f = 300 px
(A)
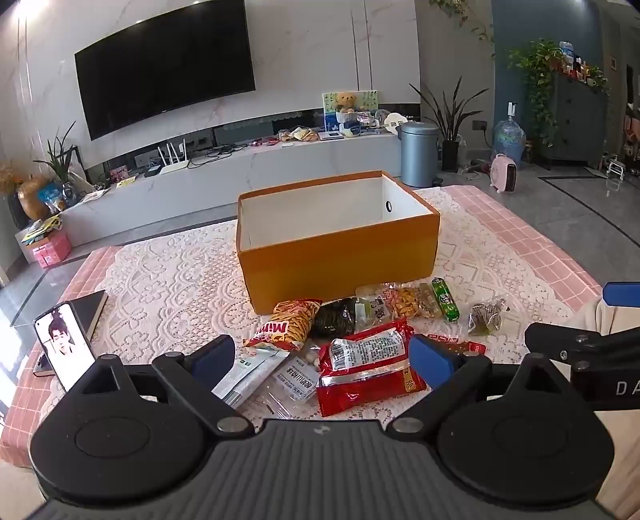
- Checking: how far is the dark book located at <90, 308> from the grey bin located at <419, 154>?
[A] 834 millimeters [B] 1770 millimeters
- [B] 1770 millimeters
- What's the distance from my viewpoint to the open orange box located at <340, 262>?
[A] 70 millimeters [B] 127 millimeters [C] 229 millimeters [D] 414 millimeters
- [D] 414 millimeters
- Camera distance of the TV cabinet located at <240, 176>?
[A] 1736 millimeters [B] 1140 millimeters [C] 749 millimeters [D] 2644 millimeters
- [A] 1736 millimeters
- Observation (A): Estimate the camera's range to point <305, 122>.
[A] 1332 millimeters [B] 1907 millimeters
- [B] 1907 millimeters
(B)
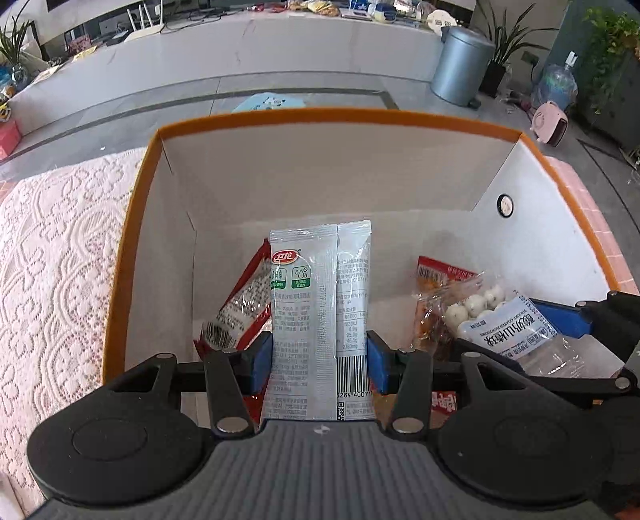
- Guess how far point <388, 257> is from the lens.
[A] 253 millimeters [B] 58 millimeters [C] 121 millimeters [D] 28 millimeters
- [A] 253 millimeters
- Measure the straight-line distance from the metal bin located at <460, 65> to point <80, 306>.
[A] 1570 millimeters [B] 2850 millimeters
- [A] 1570 millimeters
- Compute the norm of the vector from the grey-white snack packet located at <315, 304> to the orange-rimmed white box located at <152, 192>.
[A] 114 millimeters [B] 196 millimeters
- [A] 114 millimeters
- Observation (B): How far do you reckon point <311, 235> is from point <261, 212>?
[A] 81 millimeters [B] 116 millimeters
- [B] 116 millimeters
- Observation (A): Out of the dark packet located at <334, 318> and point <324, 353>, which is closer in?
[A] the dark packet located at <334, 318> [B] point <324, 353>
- [B] point <324, 353>
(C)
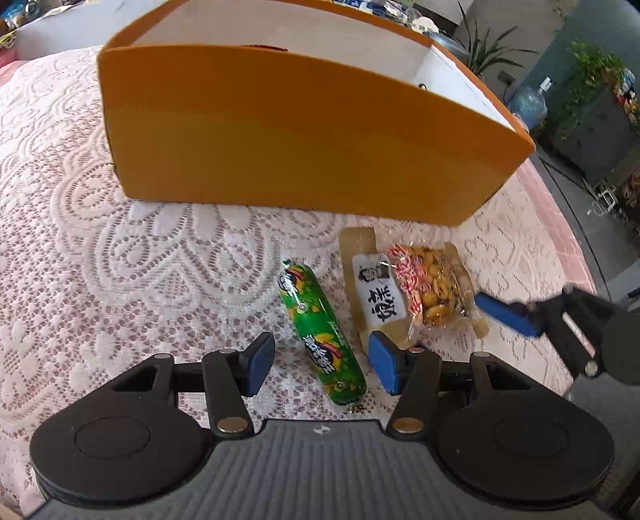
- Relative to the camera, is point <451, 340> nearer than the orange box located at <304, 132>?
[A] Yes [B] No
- [B] No
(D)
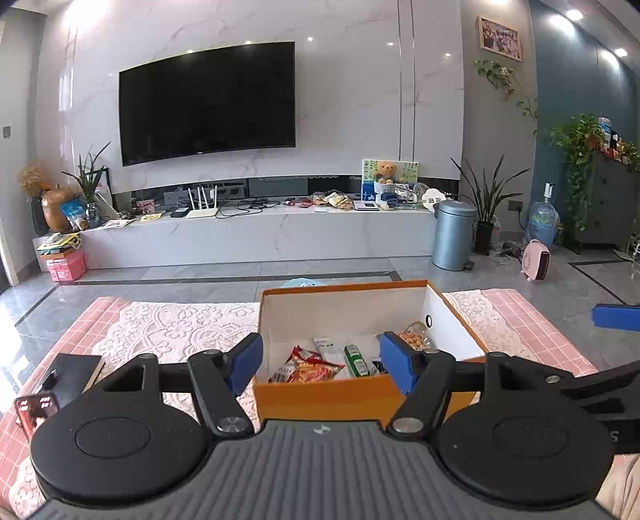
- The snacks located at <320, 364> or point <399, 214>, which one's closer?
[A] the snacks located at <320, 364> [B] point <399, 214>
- [A] the snacks located at <320, 364>
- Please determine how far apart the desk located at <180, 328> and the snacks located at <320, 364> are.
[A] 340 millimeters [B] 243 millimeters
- [A] 340 millimeters
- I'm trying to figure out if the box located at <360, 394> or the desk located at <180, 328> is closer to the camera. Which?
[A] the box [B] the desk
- [A] the box
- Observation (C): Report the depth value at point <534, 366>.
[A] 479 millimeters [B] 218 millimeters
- [B] 218 millimeters
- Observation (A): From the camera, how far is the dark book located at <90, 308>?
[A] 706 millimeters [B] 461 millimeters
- [B] 461 millimeters
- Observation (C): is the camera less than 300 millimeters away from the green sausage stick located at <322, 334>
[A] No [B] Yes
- [B] Yes
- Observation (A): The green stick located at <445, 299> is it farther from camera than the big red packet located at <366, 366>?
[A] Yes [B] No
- [A] Yes
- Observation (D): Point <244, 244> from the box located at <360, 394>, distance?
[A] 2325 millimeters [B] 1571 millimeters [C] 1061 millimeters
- [B] 1571 millimeters
